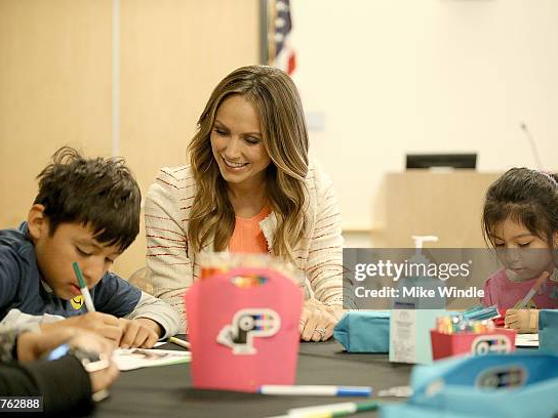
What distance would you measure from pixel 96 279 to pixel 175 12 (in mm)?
3381

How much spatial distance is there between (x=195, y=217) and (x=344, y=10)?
9.76 feet

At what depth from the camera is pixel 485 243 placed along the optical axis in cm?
187

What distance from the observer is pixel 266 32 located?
4.59 m

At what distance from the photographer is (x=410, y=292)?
1.18m

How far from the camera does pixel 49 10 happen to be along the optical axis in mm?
4687

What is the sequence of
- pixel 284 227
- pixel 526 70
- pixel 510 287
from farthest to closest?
pixel 526 70 > pixel 284 227 > pixel 510 287

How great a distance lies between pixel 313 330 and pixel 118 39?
11.5 ft

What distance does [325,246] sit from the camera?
2.06 m

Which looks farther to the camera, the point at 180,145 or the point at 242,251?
the point at 180,145

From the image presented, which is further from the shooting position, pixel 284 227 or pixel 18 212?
pixel 18 212

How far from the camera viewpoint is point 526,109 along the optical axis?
459 cm

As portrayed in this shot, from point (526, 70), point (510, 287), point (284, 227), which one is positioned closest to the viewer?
point (510, 287)

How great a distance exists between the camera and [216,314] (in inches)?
38.0

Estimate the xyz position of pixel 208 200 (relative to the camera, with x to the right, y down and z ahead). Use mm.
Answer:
(-163, -20, 1948)

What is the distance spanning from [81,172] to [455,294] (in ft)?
2.31

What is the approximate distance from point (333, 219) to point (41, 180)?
0.81 m

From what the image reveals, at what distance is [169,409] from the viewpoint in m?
0.89

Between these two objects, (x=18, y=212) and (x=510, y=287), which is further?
(x=18, y=212)

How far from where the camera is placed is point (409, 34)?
460cm

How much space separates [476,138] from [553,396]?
13.2 feet

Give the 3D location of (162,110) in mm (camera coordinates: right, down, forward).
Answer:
(-648, -551, 4666)

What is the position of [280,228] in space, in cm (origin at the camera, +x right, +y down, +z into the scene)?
(0, 5, 199)
